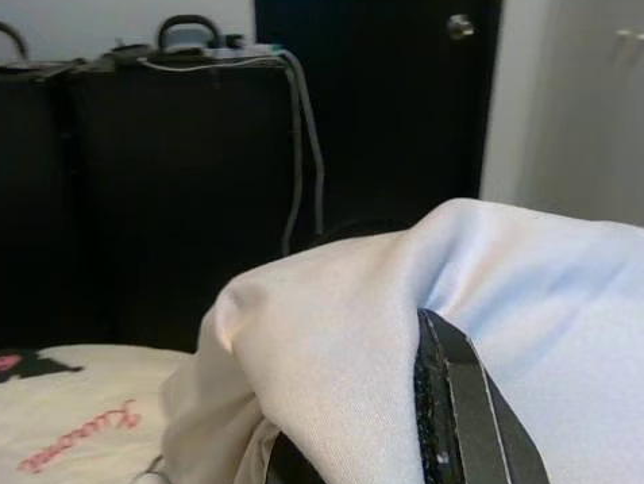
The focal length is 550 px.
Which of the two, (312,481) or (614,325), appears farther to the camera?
(614,325)

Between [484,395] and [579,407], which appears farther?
[579,407]

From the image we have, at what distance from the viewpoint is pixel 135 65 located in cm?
91.5

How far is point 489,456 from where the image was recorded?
0.068 metres

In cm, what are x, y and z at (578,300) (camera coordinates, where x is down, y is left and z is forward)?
(1.4, -5.9, 12.8)

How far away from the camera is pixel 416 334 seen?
0.086 metres

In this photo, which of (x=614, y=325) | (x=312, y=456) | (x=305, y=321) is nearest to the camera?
(x=312, y=456)

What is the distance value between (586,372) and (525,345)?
12mm

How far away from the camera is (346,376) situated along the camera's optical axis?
0.077 metres

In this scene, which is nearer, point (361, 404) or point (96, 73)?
point (361, 404)

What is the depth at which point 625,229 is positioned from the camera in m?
0.149

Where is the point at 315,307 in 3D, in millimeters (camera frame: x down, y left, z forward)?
(11, 1, 96)

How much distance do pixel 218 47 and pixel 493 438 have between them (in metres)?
1.099

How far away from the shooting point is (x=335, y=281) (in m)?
0.105

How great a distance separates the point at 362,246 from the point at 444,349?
0.042m

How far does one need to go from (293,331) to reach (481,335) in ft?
0.149

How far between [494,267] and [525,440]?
56 mm

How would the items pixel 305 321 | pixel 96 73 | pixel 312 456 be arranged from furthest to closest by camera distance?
pixel 96 73, pixel 305 321, pixel 312 456

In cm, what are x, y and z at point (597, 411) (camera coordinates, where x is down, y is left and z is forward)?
(3.1, -5.1, 10.1)

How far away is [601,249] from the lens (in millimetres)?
139

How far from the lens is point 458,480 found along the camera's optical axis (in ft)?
0.215

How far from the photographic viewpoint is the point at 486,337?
11.4 centimetres

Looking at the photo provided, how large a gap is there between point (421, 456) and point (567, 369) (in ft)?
0.182
